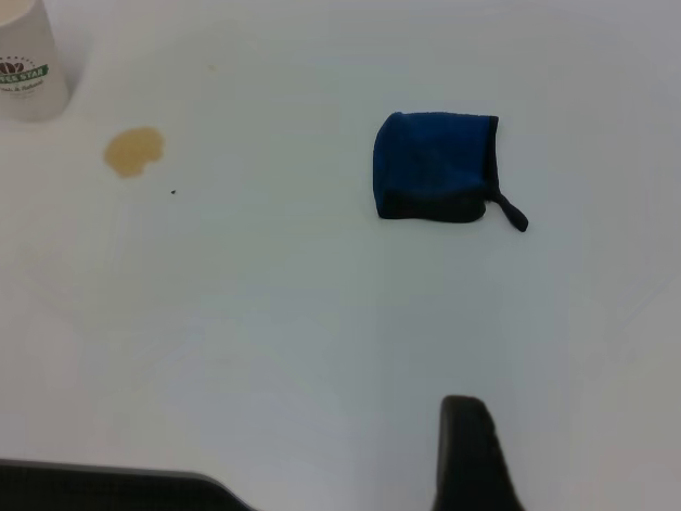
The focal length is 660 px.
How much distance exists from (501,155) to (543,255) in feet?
0.37

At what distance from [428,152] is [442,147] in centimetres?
1.5

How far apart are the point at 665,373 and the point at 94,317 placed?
0.45 m

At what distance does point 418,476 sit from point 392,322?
0.12 m

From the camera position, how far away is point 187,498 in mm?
458

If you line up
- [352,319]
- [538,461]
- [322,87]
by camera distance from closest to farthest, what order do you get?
[538,461], [352,319], [322,87]

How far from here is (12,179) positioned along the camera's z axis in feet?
1.98

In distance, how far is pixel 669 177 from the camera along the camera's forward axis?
2.020ft

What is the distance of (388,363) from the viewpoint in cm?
51.3

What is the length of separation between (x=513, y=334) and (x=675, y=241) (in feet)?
0.58

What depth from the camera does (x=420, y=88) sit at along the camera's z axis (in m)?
0.67

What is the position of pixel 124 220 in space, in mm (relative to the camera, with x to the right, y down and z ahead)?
(-190, -31, 581)

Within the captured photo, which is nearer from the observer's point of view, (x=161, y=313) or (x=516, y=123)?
(x=161, y=313)

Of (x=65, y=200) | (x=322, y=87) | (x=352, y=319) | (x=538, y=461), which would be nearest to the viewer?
(x=538, y=461)

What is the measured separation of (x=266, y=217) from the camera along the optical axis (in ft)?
1.92

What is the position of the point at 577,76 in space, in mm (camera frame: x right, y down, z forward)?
(242, -183, 684)

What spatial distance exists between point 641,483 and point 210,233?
0.39 meters

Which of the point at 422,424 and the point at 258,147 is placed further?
the point at 258,147

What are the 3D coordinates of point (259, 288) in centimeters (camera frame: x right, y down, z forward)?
(-6.7, 2.7, 54.7)

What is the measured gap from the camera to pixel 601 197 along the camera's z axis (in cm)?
60.2

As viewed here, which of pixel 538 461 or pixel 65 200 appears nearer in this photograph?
pixel 538 461

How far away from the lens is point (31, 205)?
58.8 cm

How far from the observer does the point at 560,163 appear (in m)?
0.62
